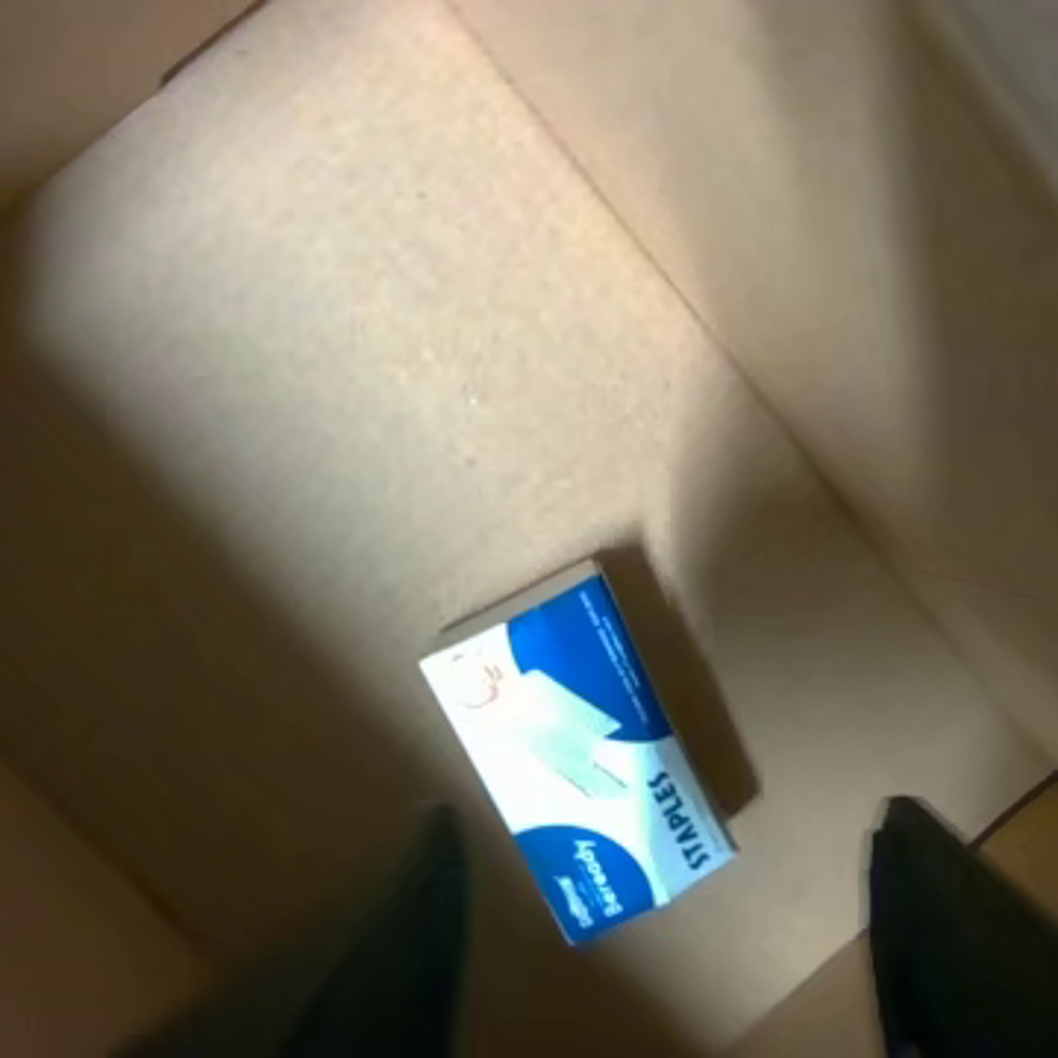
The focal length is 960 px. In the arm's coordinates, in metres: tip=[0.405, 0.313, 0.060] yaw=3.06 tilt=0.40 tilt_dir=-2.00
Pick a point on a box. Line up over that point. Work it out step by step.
Box: at (536, 671)
Spot straight below the gripper: (616, 738)
Gap right in the image ≈ -0.012 m
Gap up in the image ≈ 0.011 m
Image right, in the arm's axes = (cos(yaw), sin(yaw)) = (cos(3.06), sin(3.06)) = (-0.997, 0.082)
Image up, in the arm's axes = (-sin(yaw), cos(yaw)) = (-0.082, -0.997)
Move = gap right * image right + gap up * image up = -0.012 * (-0.997, 0.082) + 0.011 * (-0.082, -0.997) = (0.011, -0.012) m
New position = tip + move = (0.405, 0.313) + (0.011, -0.012) = (0.416, 0.301) m
Length of the move = sqrt(0.011^2 + (-0.012)^2) = 0.016 m
Lined up before the move (within 0.02 m)? 0.016 < 0.02, so yes
